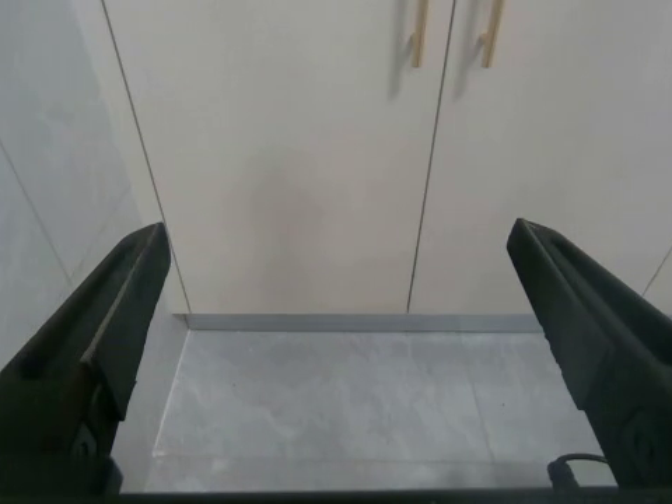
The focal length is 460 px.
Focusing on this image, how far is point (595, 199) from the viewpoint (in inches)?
27.88

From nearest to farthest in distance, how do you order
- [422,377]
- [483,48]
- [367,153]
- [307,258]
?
[483,48], [367,153], [307,258], [422,377]

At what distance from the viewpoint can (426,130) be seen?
620 millimetres

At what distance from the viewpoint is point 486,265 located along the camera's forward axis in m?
0.785

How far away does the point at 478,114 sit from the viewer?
61.0cm

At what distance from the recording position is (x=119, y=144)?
0.604 meters

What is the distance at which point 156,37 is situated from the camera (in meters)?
0.523

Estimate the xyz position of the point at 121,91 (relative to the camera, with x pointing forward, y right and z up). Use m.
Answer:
(0.559, -0.271, 0.202)

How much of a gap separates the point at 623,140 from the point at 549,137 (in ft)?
0.343

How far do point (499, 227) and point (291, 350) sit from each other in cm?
45.1

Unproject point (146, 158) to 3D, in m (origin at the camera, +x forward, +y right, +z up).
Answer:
(0.620, -0.264, 0.129)

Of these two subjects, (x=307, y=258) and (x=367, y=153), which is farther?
(x=307, y=258)

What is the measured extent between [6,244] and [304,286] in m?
0.465

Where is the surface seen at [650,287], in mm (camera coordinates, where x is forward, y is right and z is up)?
(835, 553, -63)

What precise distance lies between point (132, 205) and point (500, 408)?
71.0 cm

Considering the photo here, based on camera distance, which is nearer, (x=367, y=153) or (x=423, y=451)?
(x=367, y=153)

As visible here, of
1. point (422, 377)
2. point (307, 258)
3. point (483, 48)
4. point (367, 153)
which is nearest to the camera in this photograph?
point (483, 48)

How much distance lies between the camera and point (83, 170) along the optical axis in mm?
531

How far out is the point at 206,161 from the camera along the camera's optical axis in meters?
0.630

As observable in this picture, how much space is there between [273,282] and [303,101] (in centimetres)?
32.2

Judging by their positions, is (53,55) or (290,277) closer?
(53,55)

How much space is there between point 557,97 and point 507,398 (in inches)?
20.69

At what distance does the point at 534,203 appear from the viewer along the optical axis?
70.6 centimetres
